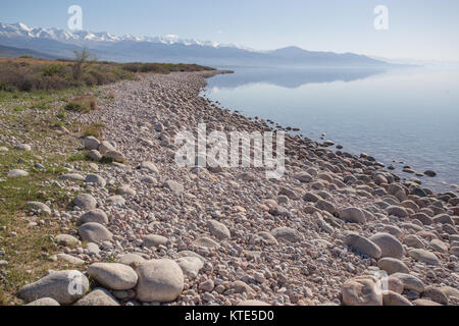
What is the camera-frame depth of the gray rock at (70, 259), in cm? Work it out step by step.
Opposite edges: (57, 254), (83, 264)
Actual span parallel to the image plane ≈ 37.6 cm
Span in pixels = √((83 - 57)² + (264 - 254)²) = 28 px
Focal length ≈ 320 px
Depth = focal length × actual span / span in pixels = 320 × 37.6 / 28 = 429.7 cm
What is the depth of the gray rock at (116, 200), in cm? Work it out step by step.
Opposite edges: (105, 199), (125, 199)
Actual span parallel to the image plane ≈ 37.6 cm
Span in pixels = 125 - 105 = 20 px
Depth = focal length × actual span / span in pixels = 320 × 37.6 / 20 = 601.6 cm
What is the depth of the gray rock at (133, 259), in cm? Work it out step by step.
Opposite edges: (118, 259), (145, 259)
Actual span parallel to the image plane ≈ 36.9 cm
Span in pixels = 145 - 118 = 27 px
Depth = focal length × actual span / span in pixels = 320 × 36.9 / 27 = 437.3 cm
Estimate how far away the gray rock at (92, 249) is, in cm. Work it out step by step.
Opposite edges: (86, 248), (99, 248)
Actual span parallel to the image plane ≈ 19.1 cm
Span in pixels = 99 - 86 = 13 px
Depth = focal length × actual span / span in pixels = 320 × 19.1 / 13 = 470.2 cm
